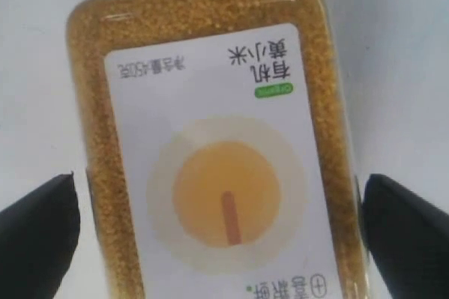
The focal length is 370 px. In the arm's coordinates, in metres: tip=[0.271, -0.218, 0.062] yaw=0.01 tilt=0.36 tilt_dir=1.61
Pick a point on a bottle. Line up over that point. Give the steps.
Bottle: at (219, 119)
Going straight down, the gripper lands at: (222, 200)
Error right in the picture ≈ -0.001 m
Error up in the picture ≈ 0.026 m
Picture right, in the arm's axes = (cos(yaw), sin(yaw)) = (cos(0.01), sin(0.01)) = (1.000, 0.010)
Picture up, in the arm's axes = (-sin(yaw), cos(yaw)) = (-0.010, 1.000)
Move = error right * picture right + error up * picture up = -0.001 * (1.000, 0.010) + 0.026 * (-0.010, 1.000) = (-0.001, 0.026) m
Target = tip + move = (0.271, -0.218) + (-0.001, 0.026) = (0.270, -0.192) m
Distance to move = sqrt((-0.001)^2 + 0.026^2) = 0.026 m
Already lined up (within 0.02 m)? 0.026 >= 0.02, so no
